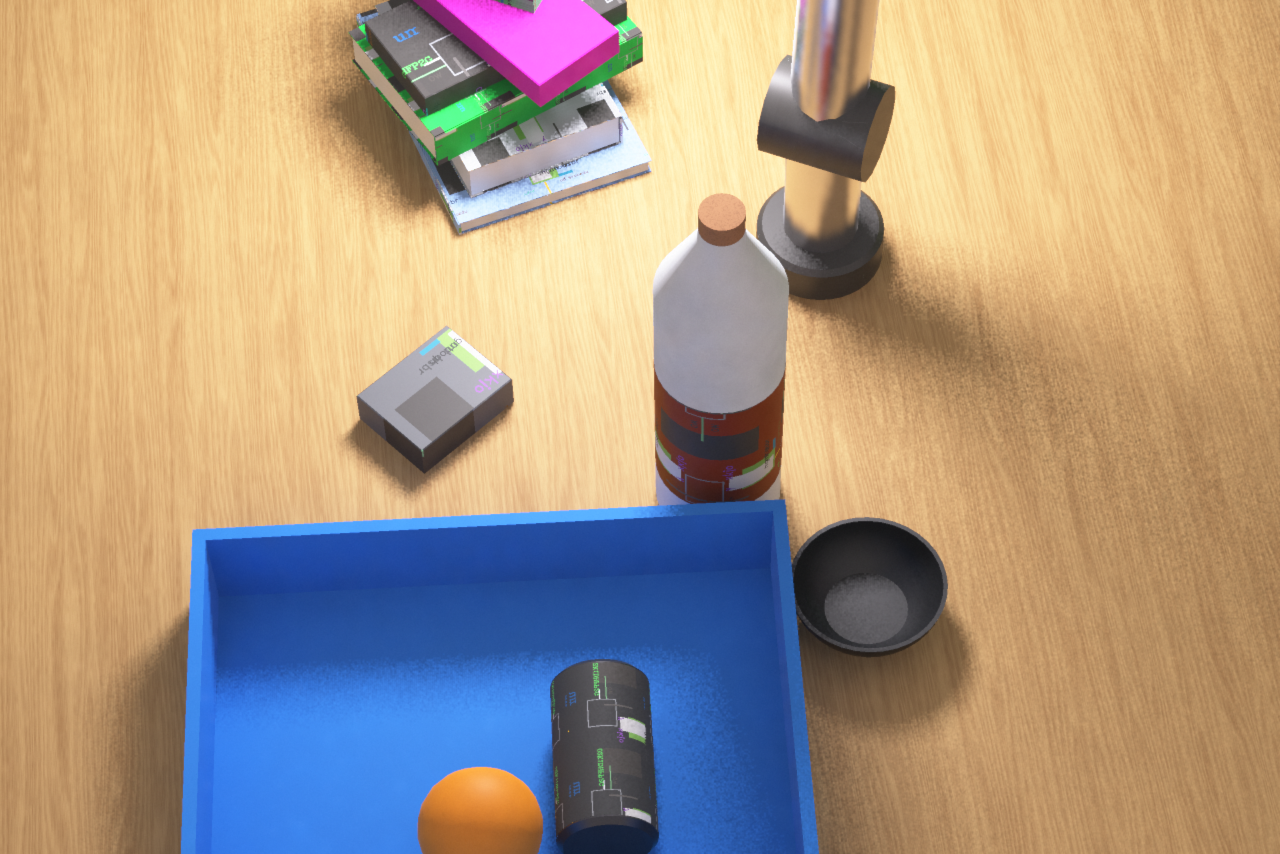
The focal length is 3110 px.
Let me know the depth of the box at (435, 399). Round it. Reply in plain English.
Somewhere near 2.2 metres.
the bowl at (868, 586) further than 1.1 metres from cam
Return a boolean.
true
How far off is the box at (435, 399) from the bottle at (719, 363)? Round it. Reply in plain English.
Best guess: 0.3 metres.
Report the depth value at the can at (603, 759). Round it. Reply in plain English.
The camera is 2.0 metres from the can at (603, 759).
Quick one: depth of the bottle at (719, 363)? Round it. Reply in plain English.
Around 2.0 metres.
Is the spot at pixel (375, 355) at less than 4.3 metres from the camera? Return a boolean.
true
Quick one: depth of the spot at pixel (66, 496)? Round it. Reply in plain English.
Roughly 2.2 metres from the viewpoint.
